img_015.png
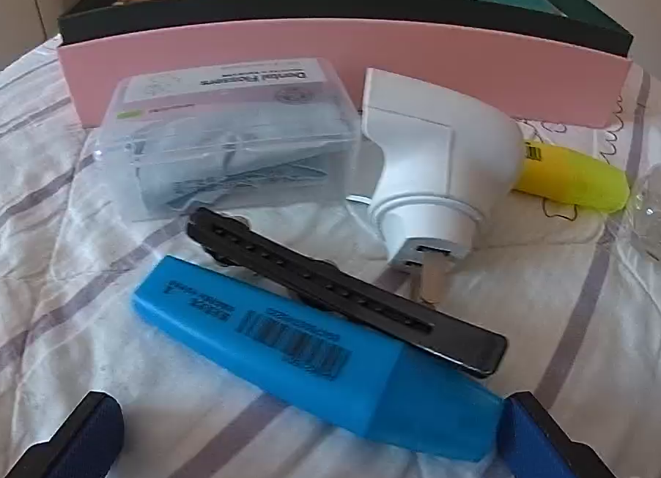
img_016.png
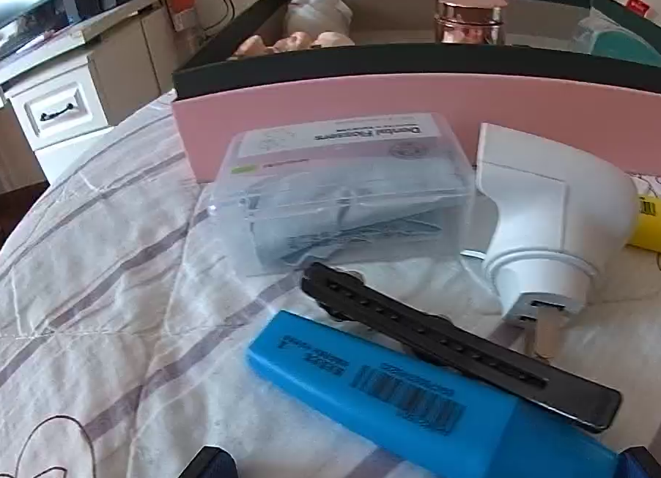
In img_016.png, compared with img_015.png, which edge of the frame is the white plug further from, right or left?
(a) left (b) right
(a) left

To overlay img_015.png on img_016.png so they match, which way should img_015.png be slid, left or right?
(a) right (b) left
(a) right

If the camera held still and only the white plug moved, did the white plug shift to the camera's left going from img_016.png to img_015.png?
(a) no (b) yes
(b) yes

